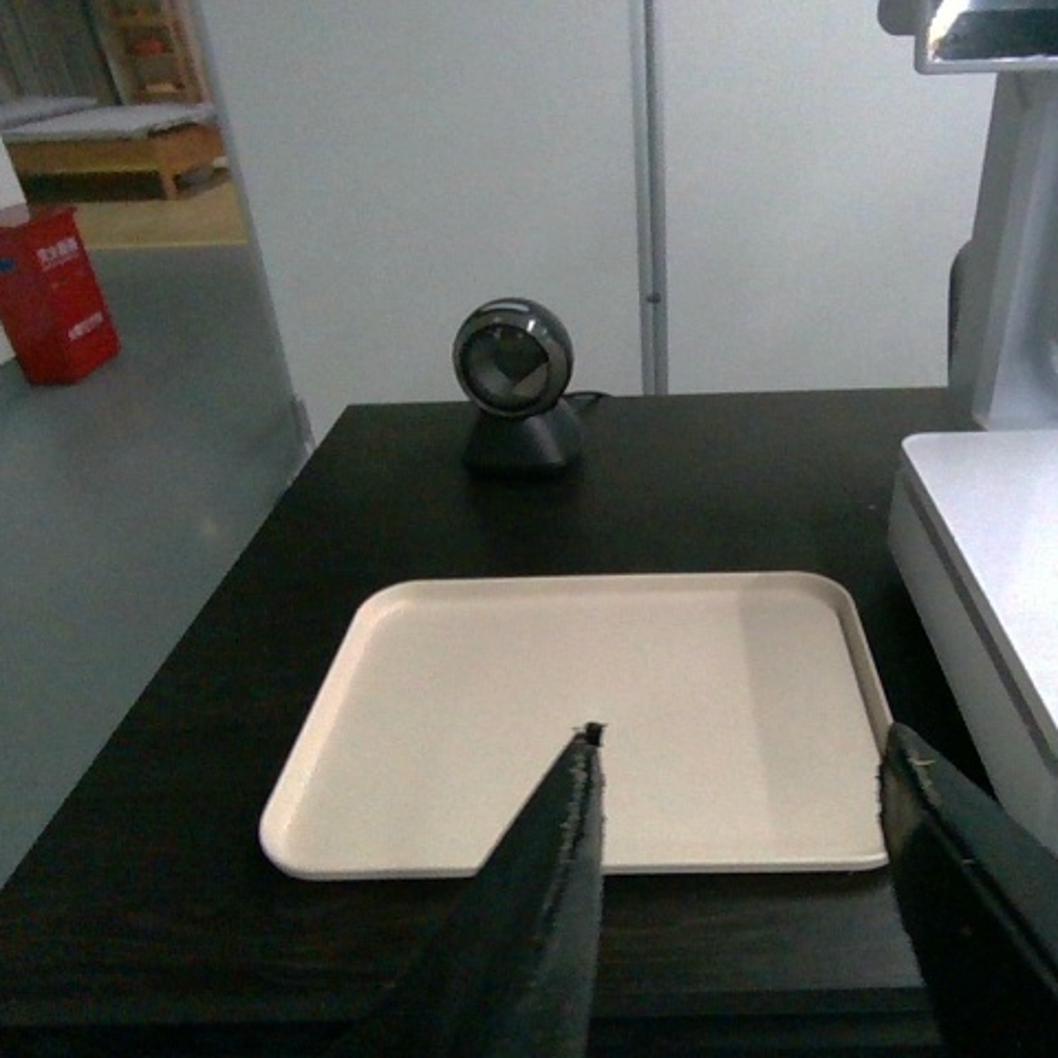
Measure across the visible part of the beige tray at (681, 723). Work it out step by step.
Physical span ≈ 29.8 cm
Edge pixels: (303, 730), (889, 720)
Span in pixels = √((889 − 303)² + (730 − 720)²) = 586 px
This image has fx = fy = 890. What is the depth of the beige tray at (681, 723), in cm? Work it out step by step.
Depth = focal length × physical span / span in pixels = 890 × 29.8 / 586 = 45.3 cm
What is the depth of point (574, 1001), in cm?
8.3
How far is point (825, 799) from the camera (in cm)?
41.7
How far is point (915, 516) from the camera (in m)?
0.507
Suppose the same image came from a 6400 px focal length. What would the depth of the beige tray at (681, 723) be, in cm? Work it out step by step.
Depth = focal length × physical span / span in pixels = 6400 × 29.8 / 586 = 325.5 cm
